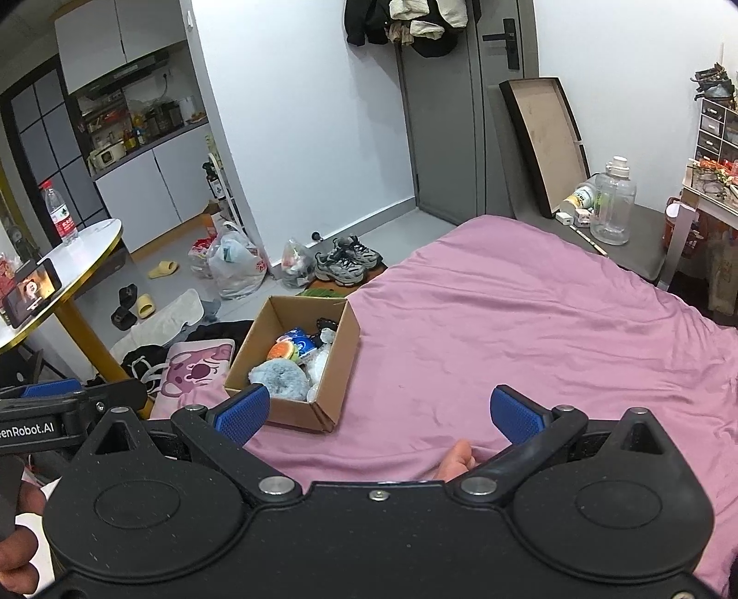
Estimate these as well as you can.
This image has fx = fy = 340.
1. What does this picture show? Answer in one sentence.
A black gripper with blue pads is held over a bed with a pink sheet in a small apartment, with an open box of soft-looking items at the bed's edge and a kitchen area in the background.
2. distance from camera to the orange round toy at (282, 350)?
Looks like 19.7 inches.
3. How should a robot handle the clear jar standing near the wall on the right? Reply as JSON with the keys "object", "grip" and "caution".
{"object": "clear jar with a lid", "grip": "hold it firmly but gently around the body and keep it upright", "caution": "it may be breakable, so avoid squeezing hard or knocking it over, and do not lift it by the lid"}
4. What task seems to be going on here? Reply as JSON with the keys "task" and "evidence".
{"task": "probably picking up items and sorting them into or out of an open box", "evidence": "an empty gripper faces a bed with an open box of mixed items on it"}
